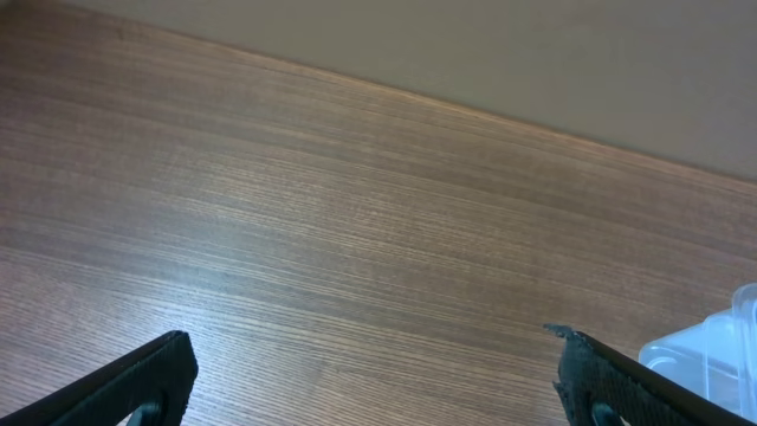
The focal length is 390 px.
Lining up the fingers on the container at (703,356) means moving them 9.5 inches right and 5.8 inches down.
